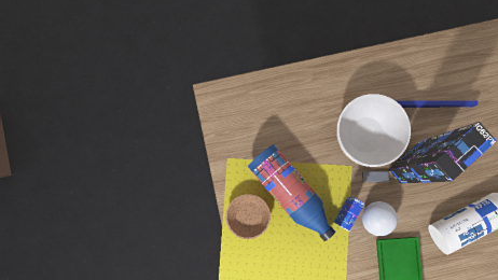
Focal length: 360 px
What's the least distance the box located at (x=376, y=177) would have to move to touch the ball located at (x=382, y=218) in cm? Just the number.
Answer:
4.4
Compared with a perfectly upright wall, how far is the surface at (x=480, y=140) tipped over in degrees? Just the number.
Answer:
90
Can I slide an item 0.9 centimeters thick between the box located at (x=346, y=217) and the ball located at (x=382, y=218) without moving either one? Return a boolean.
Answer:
True
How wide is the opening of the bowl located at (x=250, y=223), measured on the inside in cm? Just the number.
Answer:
8.2
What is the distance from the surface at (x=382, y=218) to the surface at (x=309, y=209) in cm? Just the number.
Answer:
13.5
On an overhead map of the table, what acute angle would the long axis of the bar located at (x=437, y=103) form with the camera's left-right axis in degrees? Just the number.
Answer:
0
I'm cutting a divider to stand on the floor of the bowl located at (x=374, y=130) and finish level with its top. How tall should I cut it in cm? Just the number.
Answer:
6.1
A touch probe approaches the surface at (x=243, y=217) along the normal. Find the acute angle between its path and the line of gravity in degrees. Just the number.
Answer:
1
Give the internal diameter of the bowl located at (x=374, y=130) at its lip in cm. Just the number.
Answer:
13.3
